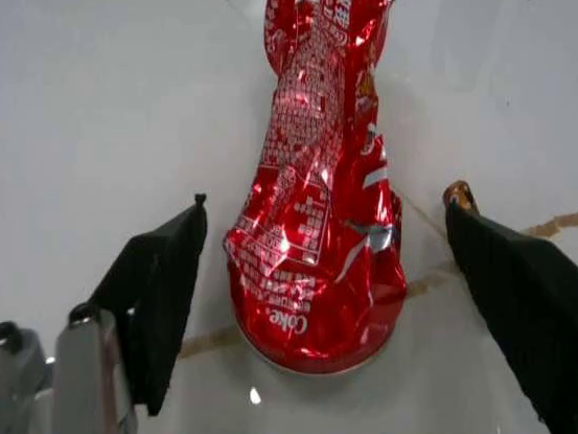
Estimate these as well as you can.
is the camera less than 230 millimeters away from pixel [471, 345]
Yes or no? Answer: Yes
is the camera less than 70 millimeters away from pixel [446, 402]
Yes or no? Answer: No
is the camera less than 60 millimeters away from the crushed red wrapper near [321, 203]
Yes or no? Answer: No
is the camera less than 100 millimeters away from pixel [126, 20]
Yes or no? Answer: No
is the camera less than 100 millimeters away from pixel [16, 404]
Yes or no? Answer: Yes
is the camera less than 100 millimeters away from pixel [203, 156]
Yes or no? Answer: No
